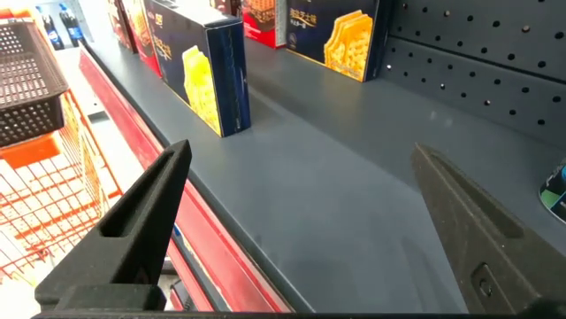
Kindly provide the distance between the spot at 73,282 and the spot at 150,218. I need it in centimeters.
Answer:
About 2.4 centimeters
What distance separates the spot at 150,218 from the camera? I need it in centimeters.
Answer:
About 8.5 centimeters
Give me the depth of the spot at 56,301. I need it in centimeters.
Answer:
About 6.2 centimeters
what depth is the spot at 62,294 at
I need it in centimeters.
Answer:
About 6.2 centimeters
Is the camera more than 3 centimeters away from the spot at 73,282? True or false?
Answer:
True
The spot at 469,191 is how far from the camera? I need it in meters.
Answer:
About 0.093 meters
